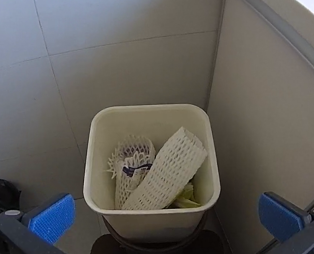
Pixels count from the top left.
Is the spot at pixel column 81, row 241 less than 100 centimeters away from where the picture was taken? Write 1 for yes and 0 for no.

1

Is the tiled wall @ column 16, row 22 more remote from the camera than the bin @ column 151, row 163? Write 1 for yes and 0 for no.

0

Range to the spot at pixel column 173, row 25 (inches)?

roughly 19.2 inches

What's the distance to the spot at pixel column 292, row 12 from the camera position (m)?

roughly 0.292 meters

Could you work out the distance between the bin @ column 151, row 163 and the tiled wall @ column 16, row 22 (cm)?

roughly 34.9 centimeters

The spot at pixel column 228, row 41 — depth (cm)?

roughly 49.6 centimeters

